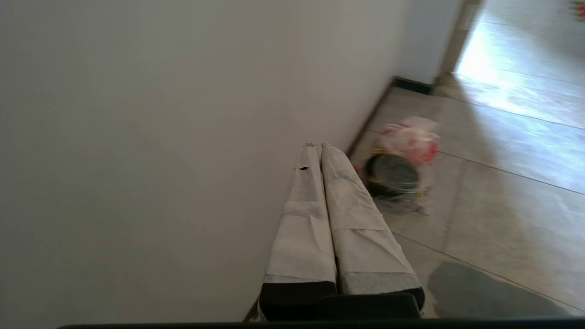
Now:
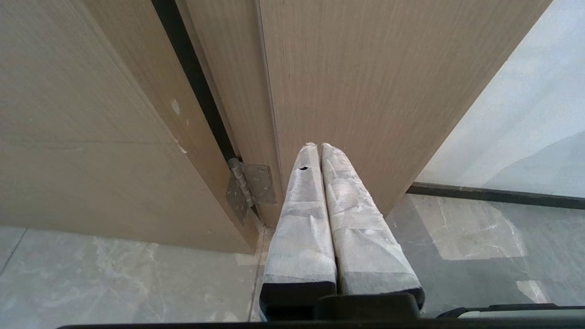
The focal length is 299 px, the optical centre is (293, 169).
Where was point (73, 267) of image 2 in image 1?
out of view
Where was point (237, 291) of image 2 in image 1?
out of view
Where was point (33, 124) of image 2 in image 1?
out of view
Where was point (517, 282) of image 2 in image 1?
out of view
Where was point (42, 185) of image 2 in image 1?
out of view
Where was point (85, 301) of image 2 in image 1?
out of view
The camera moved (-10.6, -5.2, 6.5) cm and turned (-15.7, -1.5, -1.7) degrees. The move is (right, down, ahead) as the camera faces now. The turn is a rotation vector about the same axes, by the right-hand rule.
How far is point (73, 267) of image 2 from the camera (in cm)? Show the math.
Match in image 1: out of view, so can't triangulate
Depth ≈ 69.4 cm
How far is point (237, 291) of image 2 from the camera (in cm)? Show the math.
Match in image 1: out of view, so can't triangulate
Depth ≈ 65.4 cm
